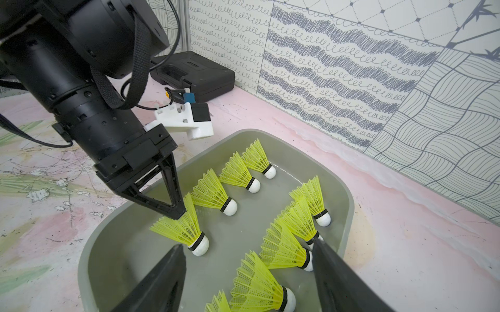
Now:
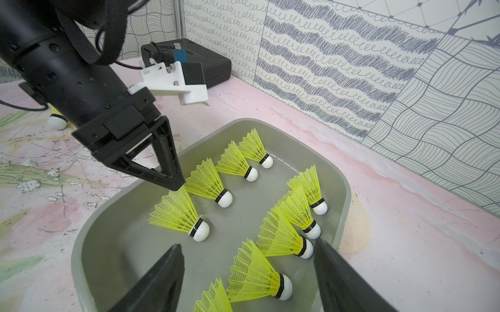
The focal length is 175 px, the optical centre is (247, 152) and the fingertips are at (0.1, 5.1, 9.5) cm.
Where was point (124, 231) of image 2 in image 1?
[128, 241]
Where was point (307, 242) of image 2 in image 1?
[310, 254]
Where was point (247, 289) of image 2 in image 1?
[250, 302]
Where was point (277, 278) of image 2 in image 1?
[280, 291]
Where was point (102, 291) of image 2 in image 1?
[105, 302]
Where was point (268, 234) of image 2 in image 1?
[271, 246]
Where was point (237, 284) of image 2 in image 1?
[240, 297]
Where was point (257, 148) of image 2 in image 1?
[260, 158]
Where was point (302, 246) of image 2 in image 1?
[306, 259]
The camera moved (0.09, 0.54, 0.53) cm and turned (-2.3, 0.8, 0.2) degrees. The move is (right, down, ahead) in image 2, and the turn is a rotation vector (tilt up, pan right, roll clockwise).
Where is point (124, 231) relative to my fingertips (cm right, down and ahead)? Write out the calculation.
Match in image 1: (128, 241)
Lens distortion: small
With the camera's turn undone = (128, 241) rotated by (2.3, -0.8, -0.2) degrees = (127, 234)
Disparity in x = 127 - 124 = 3 px, too small to triangulate
Depth: about 24.1 cm
Right of the camera: about -17.1 cm
Down from the camera: about 10.1 cm
From the fingertips = (right, down, depth) - fingertips = (-17.1, 10.1, 24.1) - (0.1, 5.1, 9.5) = (-17.2, 5.0, 14.6) cm
Between the fingers? no
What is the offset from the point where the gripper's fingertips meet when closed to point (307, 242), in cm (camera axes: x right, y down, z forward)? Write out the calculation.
Match in image 1: (310, 254)
Lens distortion: small
With the camera's turn undone = (310, 254) rotated by (2.3, -0.8, -0.2) degrees = (306, 244)
Disparity in y = 244 - 242 = 2 px, too small to triangulate
Depth: about 25.7 cm
Right of the camera: about 8.8 cm
Down from the camera: about 12.4 cm
From the fingertips = (right, down, depth) - fingertips = (8.8, 12.4, 25.7) - (0.1, 5.1, 9.5) = (8.7, 7.3, 16.2) cm
Between the fingers? no
